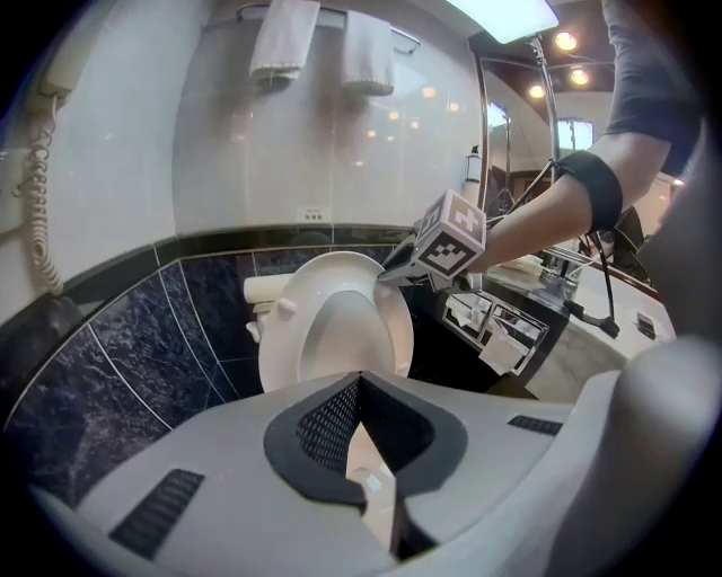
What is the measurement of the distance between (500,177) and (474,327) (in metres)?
0.853

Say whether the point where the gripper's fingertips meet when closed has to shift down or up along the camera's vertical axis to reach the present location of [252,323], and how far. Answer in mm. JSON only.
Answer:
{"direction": "down", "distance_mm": 51}

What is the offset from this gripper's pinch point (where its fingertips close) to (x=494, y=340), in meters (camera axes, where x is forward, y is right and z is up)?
(0.284, 0.379, -0.102)

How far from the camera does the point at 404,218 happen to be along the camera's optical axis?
0.576 m

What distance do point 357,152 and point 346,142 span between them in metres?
0.042

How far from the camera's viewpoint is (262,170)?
36.4cm

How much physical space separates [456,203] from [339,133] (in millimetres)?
440

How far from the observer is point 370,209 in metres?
0.519

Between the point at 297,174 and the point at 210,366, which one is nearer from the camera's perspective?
the point at 297,174

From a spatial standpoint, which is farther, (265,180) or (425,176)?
(425,176)

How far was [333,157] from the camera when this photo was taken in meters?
0.415

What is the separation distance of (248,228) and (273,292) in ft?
0.632

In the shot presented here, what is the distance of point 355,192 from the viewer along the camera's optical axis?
1.577 ft

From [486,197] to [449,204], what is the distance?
81.8cm

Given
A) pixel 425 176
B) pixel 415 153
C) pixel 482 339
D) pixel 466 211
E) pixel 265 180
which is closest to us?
pixel 466 211

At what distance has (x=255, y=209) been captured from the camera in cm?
39.8

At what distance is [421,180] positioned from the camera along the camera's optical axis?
540mm

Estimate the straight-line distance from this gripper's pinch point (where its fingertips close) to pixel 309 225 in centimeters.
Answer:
45.2

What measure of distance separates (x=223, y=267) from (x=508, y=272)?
0.940 metres

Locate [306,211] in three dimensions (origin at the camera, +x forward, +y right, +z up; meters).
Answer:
(0.452, -0.146, 0.214)

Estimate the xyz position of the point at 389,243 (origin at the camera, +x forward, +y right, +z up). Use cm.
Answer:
(59.4, 11.4, 15.2)

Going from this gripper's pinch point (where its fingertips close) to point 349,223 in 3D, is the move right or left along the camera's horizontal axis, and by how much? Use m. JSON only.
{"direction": "left", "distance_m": 0.035}

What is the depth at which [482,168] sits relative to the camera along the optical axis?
0.615 meters

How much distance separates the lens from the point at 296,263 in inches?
19.69

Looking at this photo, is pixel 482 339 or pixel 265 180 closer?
pixel 265 180

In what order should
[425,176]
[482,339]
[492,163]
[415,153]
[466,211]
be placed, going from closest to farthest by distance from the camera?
[466,211] < [482,339] < [415,153] < [425,176] < [492,163]

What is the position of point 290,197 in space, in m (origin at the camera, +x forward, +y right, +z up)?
(0.421, -0.185, 0.244)
